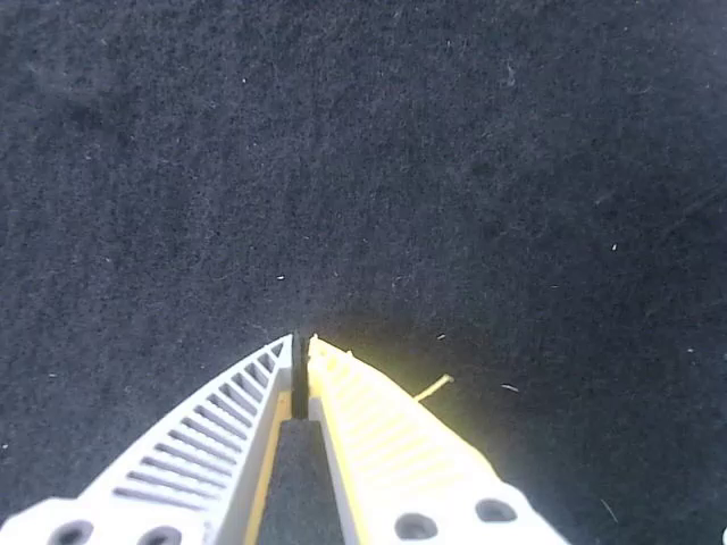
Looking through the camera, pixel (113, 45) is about 16 centimetres away.
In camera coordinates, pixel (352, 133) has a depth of 15 centimetres.
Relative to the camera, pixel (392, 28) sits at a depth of 15 centimetres.
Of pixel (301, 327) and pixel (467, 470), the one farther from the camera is pixel (301, 327).
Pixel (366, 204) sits 14 centimetres from the camera.
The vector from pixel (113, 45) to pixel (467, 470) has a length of 15 centimetres.
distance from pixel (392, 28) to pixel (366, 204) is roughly 5 centimetres
